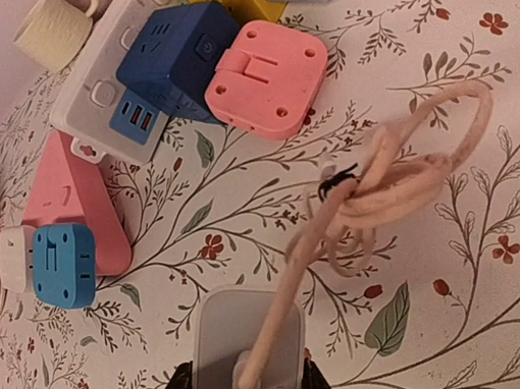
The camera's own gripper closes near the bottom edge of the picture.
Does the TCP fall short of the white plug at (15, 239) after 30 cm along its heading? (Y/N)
N
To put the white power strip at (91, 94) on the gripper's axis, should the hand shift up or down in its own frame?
up
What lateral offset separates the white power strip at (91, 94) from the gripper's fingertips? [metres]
left: 0.10 m
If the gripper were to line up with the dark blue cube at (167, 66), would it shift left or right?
left
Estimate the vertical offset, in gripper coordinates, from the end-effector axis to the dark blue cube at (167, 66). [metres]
up: 0.08 m
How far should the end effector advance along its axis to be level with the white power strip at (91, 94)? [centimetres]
14 cm
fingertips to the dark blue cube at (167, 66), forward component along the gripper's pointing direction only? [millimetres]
124 mm
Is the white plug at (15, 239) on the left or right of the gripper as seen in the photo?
left
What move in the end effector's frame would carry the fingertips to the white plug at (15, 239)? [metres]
left: 0.19 m, then down: 0.05 m, then forward: 0.15 m
